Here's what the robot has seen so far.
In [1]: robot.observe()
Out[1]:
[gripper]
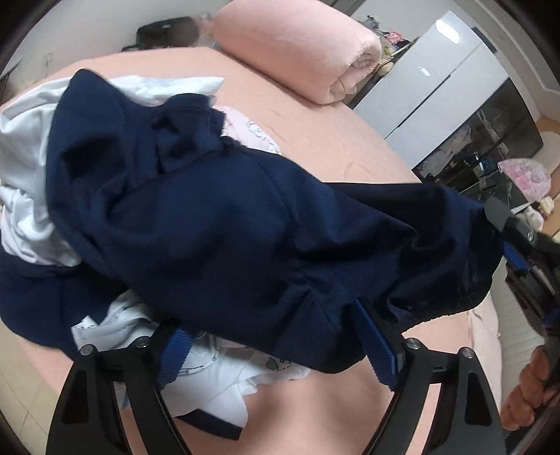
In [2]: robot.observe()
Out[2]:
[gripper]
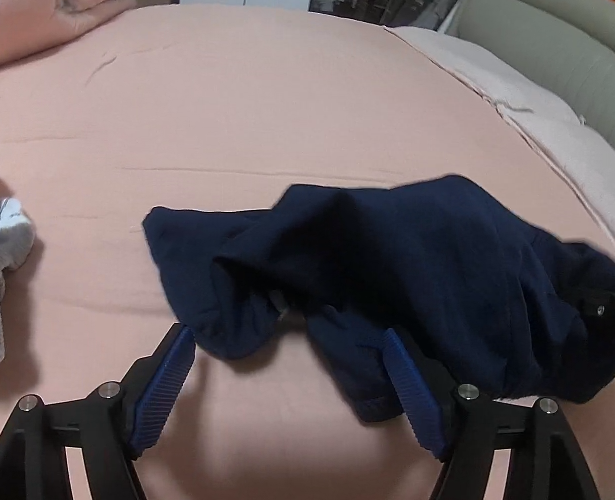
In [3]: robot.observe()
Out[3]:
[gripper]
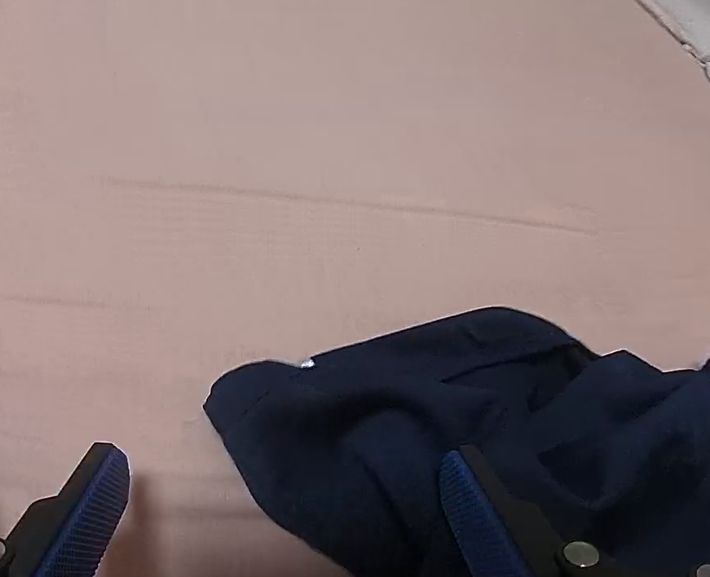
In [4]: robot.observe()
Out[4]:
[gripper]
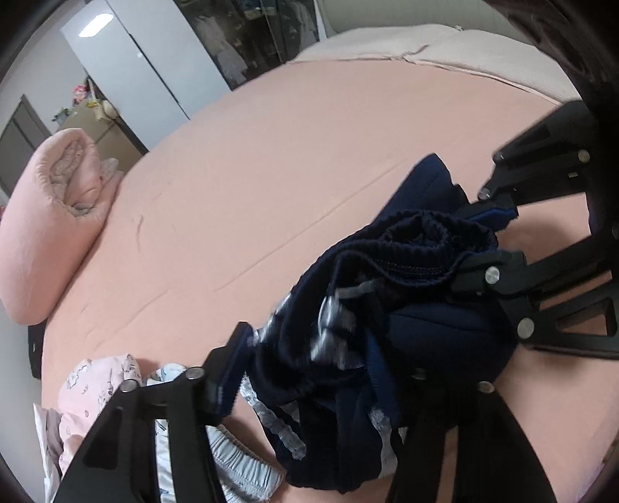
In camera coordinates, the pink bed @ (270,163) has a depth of 12.8 inches.
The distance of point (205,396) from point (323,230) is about 7.1 inches.
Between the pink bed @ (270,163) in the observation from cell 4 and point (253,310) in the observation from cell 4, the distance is 8.9 inches.
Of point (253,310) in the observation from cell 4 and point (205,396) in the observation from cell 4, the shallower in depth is point (205,396) in the observation from cell 4.
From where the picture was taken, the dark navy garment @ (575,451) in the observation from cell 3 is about 5.5 inches away.
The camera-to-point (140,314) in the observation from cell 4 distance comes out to 10.3 inches.
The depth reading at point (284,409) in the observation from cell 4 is 4.6 inches.
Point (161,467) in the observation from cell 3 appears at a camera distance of 5.5 inches.
